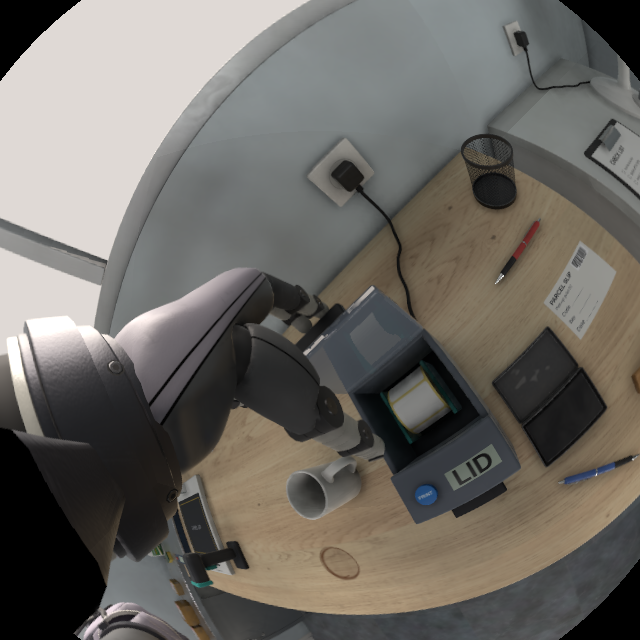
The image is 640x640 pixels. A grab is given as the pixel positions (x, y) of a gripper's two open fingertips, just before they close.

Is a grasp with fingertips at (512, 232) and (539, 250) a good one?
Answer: Yes

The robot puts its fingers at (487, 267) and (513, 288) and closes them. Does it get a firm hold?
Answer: No

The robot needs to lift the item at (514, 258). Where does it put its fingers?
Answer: [[512, 239], [532, 255]]

